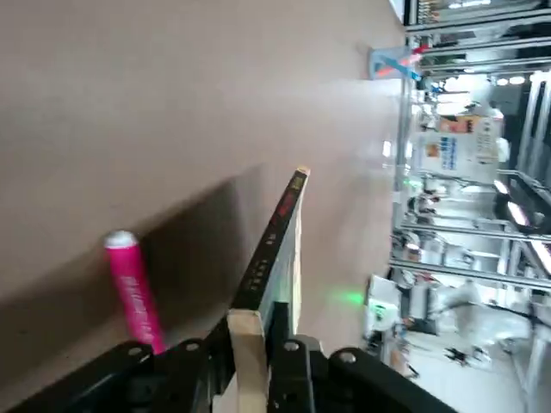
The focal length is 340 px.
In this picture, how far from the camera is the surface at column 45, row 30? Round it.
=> 15 cm.
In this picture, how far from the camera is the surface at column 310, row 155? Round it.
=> 50 cm.
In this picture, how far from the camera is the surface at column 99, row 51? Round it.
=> 18 cm.
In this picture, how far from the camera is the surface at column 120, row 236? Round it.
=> 19 cm.
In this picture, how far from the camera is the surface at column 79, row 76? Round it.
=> 17 cm.
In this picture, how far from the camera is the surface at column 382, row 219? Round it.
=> 140 cm.
